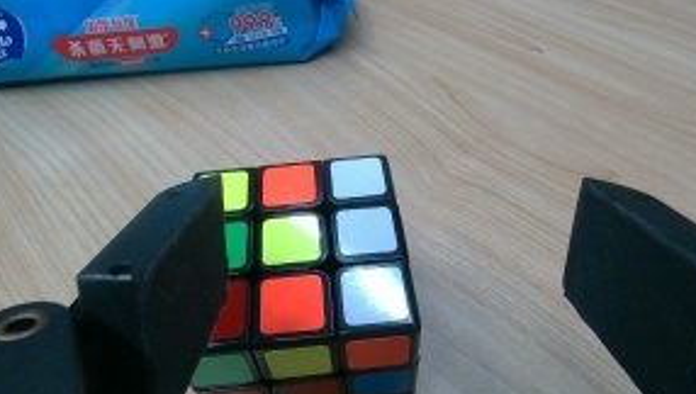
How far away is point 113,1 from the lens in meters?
0.24

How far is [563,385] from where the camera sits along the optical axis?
16.0 cm

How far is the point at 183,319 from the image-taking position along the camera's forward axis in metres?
0.08

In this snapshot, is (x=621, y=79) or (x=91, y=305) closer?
(x=91, y=305)

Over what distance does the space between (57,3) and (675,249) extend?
0.868ft

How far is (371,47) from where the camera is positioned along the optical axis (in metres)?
0.29

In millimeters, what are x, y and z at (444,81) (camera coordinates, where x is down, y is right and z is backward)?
(-58, 48, -264)

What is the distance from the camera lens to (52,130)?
0.25m

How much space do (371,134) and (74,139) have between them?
13.9 cm

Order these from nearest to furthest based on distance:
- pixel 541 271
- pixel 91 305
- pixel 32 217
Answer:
pixel 91 305, pixel 541 271, pixel 32 217

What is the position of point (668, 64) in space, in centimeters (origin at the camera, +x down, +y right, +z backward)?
(-6.7, 16.2, -26.5)

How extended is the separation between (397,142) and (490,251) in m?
0.07

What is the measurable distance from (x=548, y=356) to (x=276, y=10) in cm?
19.3

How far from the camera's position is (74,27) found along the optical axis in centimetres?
24.6

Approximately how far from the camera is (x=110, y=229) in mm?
208

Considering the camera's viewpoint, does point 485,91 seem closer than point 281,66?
Yes

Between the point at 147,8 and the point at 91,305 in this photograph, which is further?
the point at 147,8

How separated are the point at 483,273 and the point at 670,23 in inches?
8.21

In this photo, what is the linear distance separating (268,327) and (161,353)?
3.7 cm

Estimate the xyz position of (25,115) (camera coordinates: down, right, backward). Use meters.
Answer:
(-0.041, -0.161, -0.261)

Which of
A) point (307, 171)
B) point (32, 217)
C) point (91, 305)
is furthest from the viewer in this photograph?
point (32, 217)

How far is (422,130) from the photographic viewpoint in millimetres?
240

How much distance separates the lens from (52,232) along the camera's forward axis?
20.9 cm
